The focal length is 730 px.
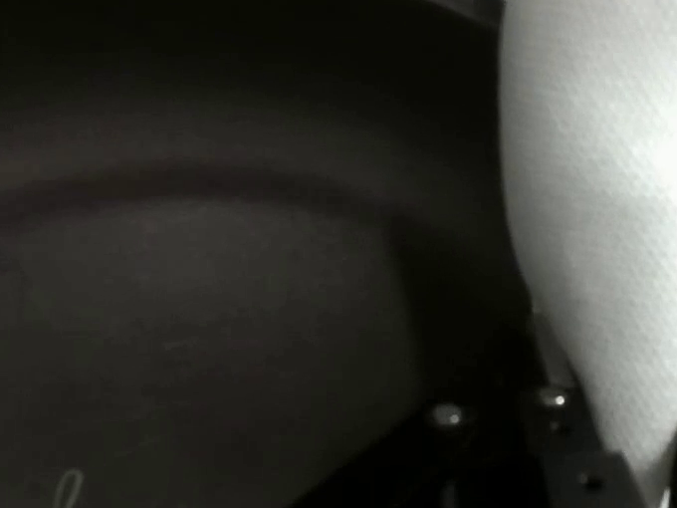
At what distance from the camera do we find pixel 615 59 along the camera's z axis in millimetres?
118

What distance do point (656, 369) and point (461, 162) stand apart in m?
0.070

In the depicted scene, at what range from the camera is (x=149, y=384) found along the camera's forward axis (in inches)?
6.79

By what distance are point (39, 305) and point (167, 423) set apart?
0.123 ft

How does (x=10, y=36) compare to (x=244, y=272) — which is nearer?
(x=10, y=36)

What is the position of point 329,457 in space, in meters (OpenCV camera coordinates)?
(-0.002, 0.051, 0.184)

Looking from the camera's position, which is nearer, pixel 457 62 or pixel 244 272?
pixel 457 62

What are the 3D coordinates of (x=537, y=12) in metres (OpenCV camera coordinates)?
(0.034, -0.042, 0.124)

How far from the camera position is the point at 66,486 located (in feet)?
0.552

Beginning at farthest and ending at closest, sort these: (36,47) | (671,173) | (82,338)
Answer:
(82,338)
(36,47)
(671,173)

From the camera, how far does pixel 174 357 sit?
0.174m

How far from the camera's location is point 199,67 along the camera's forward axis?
148mm

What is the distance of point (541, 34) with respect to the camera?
123mm

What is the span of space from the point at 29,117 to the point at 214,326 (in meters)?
0.058

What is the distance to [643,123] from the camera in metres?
0.117

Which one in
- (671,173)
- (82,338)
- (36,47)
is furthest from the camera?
(82,338)

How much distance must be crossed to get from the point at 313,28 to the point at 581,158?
2.17 inches

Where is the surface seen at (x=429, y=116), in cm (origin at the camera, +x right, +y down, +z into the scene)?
(2.0, -3.0, 16.0)

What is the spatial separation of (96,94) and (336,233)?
6.0 centimetres

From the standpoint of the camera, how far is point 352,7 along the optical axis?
0.437 ft

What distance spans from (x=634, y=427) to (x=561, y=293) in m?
0.027

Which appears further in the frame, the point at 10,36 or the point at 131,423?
the point at 131,423

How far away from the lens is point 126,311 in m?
0.170
